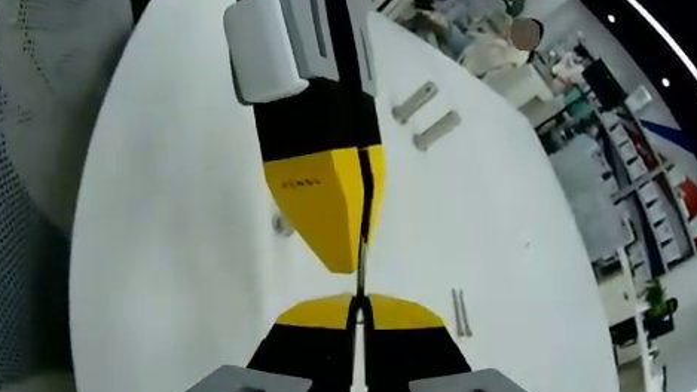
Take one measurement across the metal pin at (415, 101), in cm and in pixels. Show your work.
Real size: about 6.6 cm
Edge pixels: (394, 118), (436, 86)
Size in the image = sqrt((436 - 394)^2 + (118 - 86)^2) = 53 px
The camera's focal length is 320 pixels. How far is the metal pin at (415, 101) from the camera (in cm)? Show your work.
Distance from the camera = focal length * real size / size in the image = 320 * 6.6 / 53 = 39.8 cm
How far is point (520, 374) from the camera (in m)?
0.285
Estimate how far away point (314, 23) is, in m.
0.092
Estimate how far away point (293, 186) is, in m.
0.094
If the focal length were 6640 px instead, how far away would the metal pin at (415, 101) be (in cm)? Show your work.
Distance from the camera = focal length * real size / size in the image = 6640 * 6.6 / 53 = 826.9 cm
